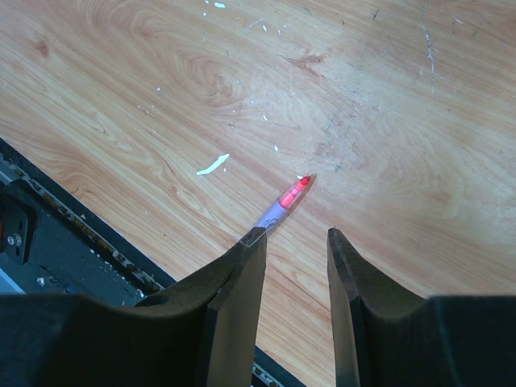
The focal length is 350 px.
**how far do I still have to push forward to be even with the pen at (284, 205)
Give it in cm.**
It's 5.5 centimeters.

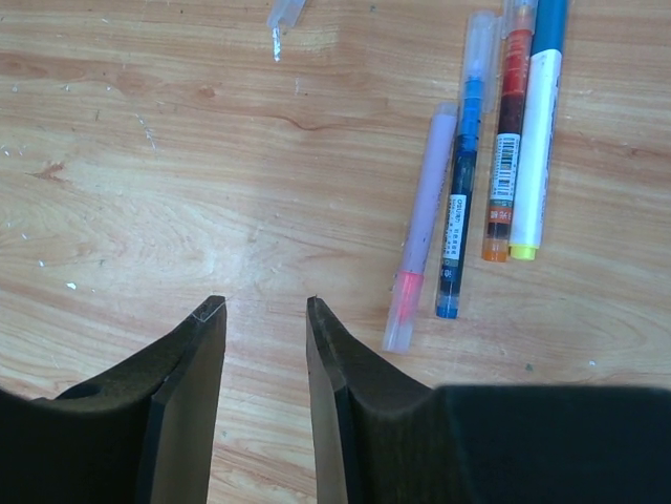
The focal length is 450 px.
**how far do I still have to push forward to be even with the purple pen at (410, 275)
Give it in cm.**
It's 4.6 centimeters.

